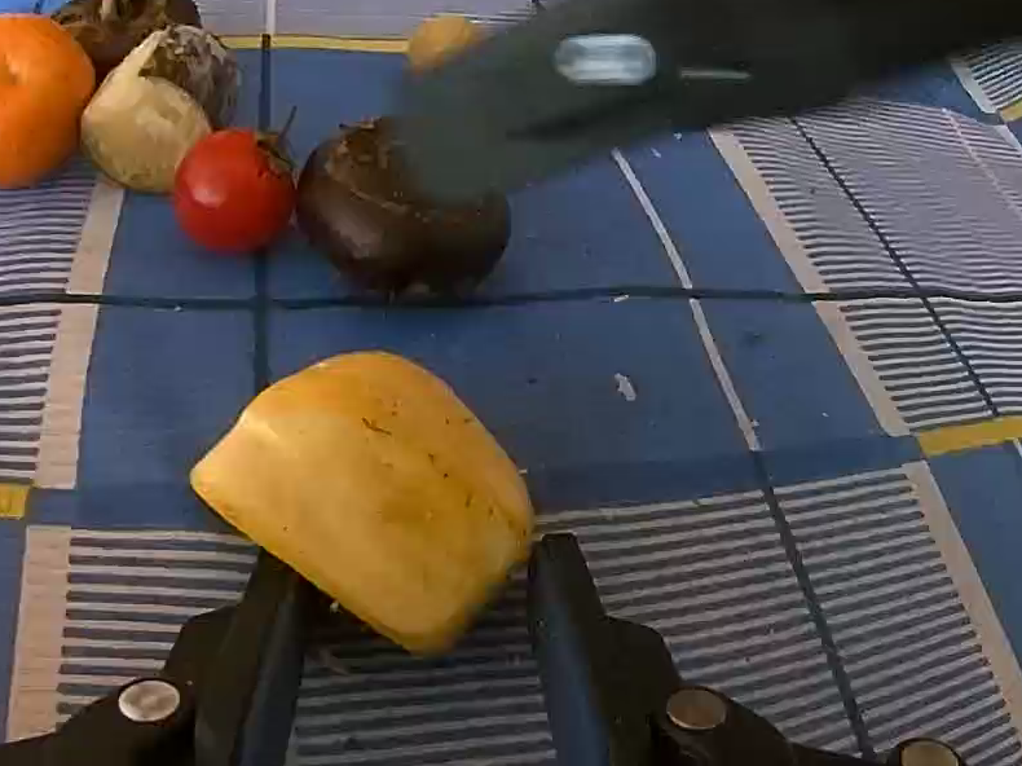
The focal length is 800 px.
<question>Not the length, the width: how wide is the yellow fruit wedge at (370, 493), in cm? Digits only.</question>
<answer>4.3</answer>
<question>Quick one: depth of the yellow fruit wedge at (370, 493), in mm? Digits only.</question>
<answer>101</answer>
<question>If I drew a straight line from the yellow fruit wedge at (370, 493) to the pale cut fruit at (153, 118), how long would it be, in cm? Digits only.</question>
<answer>10.4</answer>
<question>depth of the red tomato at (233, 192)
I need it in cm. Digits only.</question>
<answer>15.4</answer>
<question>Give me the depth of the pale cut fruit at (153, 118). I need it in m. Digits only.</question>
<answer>0.161</answer>
